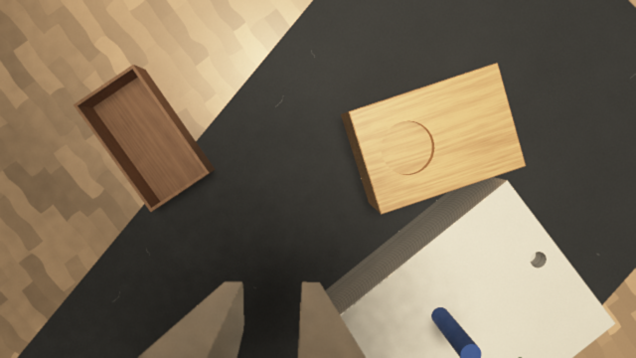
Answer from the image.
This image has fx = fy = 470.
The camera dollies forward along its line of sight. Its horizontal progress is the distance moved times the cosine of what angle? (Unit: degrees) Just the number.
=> 83
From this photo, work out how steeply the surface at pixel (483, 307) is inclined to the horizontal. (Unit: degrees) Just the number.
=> 0
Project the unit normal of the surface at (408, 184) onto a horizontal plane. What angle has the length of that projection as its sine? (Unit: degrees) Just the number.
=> 0
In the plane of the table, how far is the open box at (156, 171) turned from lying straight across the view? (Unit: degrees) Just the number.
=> 56
